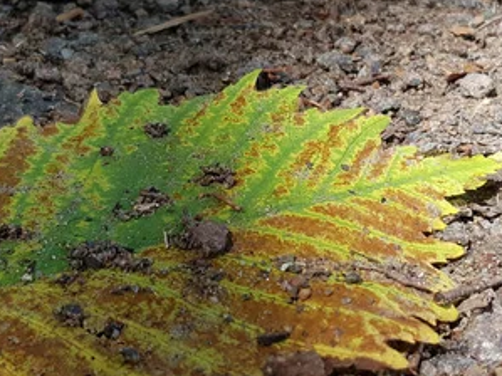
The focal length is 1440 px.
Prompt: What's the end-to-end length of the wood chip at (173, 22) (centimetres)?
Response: ~1.7 centimetres

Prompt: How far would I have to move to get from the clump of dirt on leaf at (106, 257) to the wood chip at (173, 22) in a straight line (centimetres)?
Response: ~9.3 centimetres

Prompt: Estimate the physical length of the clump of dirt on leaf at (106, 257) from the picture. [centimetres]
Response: ~1.2 centimetres

